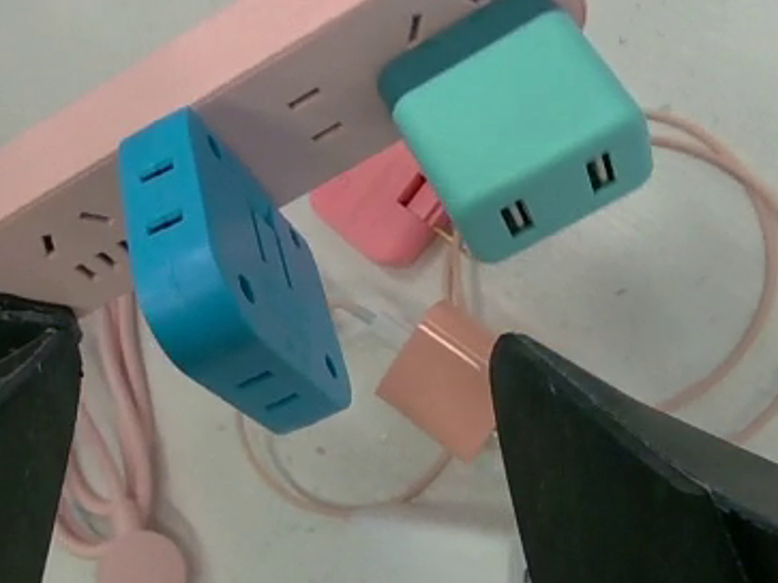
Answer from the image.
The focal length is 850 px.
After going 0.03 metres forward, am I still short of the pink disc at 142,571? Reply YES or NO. YES
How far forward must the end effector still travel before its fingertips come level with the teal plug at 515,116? The approach-axis offset between the TCP and the teal plug at 515,116 is 4 centimetres.
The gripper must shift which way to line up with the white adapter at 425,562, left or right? In this image, the white adapter at 425,562 sits on the gripper's right.
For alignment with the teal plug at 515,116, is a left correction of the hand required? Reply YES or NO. NO
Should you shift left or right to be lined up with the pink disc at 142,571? To center on the pink disc at 142,571, the arm must translate left.
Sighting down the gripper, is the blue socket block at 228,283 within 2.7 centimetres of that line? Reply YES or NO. YES
